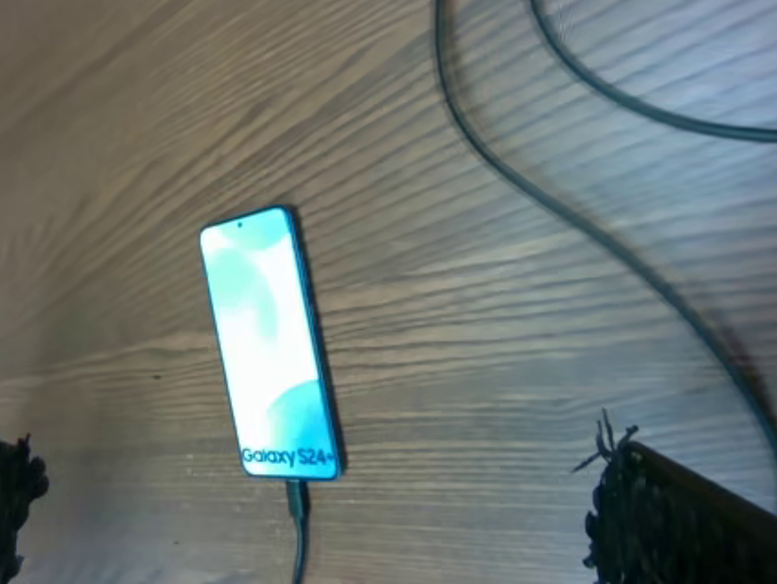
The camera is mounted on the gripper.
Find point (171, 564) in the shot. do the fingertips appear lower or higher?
Higher.
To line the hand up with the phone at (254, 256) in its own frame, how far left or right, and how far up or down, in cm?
Left 4.0 centimetres / down 7.7 centimetres.
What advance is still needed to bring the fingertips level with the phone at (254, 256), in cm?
24.8 centimetres.
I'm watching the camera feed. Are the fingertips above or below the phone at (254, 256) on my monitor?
Below.
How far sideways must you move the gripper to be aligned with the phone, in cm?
Left 4.0 centimetres.
